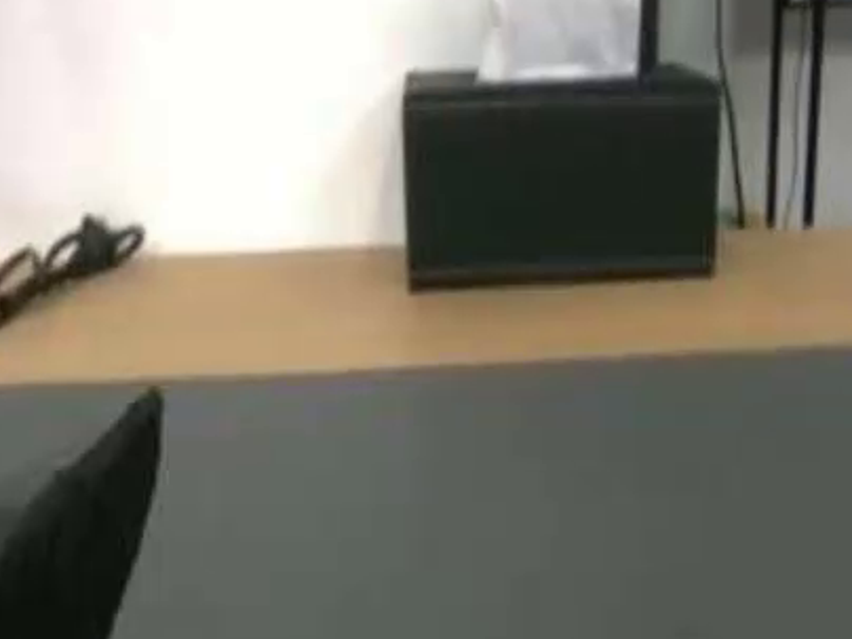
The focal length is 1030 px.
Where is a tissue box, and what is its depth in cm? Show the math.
Position in the image: (581, 176)
Edge pixels: (406, 180), (716, 175)
Size in the image = sqrt((716 - 406)**2 + (180 - 175)**2) = 310 px
Real size ~ 20.0 cm
Depth = focal length * real size / size in the image = 1030 * 20.0 / 310 = 66.5 cm
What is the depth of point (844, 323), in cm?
60.6
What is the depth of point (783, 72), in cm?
284.6
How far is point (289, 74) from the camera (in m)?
0.761
